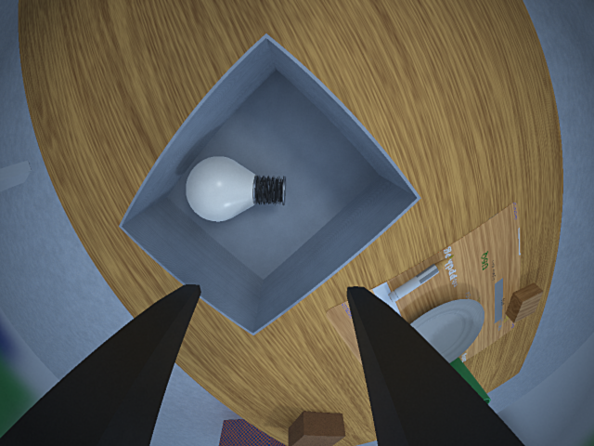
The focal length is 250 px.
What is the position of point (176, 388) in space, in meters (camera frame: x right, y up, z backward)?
(-0.967, -1.333, -1.508)

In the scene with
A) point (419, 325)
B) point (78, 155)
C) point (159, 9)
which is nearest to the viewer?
point (159, 9)

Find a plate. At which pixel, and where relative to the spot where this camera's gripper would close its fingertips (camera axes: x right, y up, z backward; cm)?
(451, 326), offset (25.4, -13.2, -20.3)

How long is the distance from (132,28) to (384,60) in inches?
10.73

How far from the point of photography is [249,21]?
17.7 centimetres

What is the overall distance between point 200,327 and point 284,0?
1.331 ft

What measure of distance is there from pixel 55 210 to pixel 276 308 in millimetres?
1606

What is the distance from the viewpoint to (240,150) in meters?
0.221

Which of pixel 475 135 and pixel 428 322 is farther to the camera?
pixel 428 322

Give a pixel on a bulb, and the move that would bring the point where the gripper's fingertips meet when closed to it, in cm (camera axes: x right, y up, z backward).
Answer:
(229, 189), offset (-4.0, 5.7, -7.6)

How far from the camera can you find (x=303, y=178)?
232 mm

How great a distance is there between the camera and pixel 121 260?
10.62 inches

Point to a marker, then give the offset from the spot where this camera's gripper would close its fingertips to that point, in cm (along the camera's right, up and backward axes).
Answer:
(418, 280), offset (15.7, -3.8, -15.9)

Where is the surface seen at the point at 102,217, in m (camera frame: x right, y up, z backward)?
(-0.249, 0.007, -0.248)

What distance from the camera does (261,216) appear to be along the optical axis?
24.5 cm

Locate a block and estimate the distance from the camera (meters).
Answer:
(523,302), 0.272 meters

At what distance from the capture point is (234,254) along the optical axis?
0.261 m

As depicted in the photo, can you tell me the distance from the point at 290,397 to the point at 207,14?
570 millimetres

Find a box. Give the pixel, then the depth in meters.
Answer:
(316,429), 0.362 meters

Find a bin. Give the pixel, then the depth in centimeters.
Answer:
(269, 239), 25.5 centimeters

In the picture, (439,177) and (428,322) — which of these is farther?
(428,322)

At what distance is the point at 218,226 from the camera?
249 mm

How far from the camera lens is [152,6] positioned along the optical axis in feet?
0.524
